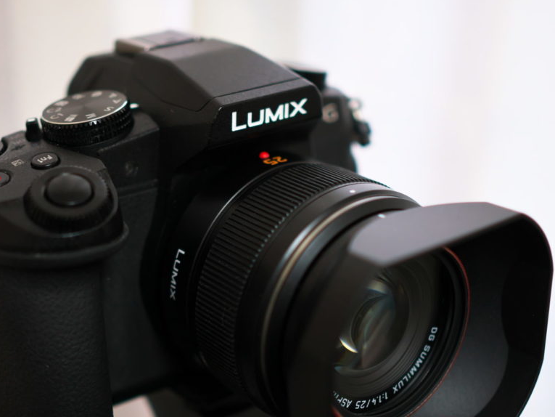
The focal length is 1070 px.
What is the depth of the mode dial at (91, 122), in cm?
27.6
